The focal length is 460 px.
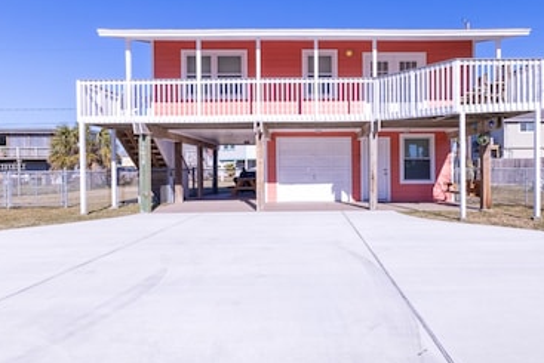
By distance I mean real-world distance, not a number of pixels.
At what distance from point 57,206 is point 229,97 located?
785 centimetres

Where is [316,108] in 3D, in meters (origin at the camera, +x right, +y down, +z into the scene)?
(1.40, -2.26, 14.14)

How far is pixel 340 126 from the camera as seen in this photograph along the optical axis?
14924 millimetres

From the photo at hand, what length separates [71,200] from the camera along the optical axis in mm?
20015

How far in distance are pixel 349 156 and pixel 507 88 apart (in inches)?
244

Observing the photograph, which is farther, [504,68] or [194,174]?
[194,174]

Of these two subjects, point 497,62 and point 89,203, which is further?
point 89,203

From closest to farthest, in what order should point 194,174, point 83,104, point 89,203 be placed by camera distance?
point 83,104 → point 89,203 → point 194,174

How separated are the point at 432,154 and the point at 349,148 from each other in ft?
9.92

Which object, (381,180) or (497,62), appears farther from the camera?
(381,180)

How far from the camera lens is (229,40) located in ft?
51.7

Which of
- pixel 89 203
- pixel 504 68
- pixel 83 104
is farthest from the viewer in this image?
pixel 89 203

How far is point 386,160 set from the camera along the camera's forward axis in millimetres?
16284

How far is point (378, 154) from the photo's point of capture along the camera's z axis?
53.2 ft

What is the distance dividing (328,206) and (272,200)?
262cm

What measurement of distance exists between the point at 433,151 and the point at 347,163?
314 centimetres

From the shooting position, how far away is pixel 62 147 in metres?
33.6

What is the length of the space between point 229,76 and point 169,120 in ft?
11.0

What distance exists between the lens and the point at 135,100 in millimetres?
14191

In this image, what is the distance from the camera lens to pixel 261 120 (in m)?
14.0

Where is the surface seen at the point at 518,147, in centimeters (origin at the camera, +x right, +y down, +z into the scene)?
(2269, -316, 4042)

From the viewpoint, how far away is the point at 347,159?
16.5m

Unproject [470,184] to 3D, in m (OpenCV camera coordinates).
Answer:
(7.66, 0.11, 17.08)
